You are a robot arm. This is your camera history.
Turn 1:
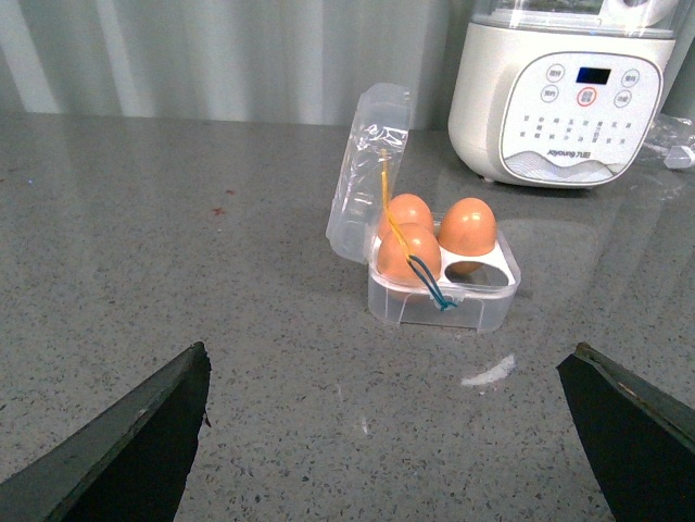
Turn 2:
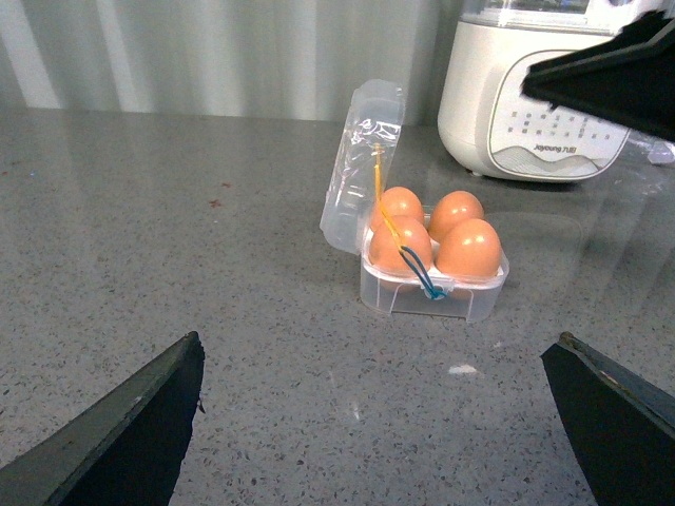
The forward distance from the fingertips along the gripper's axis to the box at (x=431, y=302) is one hundred forty-eight millimetres.
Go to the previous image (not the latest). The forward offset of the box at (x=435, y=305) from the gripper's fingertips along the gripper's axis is one hundred forty-three millimetres.
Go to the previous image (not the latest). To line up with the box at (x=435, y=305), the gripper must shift right.
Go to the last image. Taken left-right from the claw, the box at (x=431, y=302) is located fifty-four millimetres to the right.
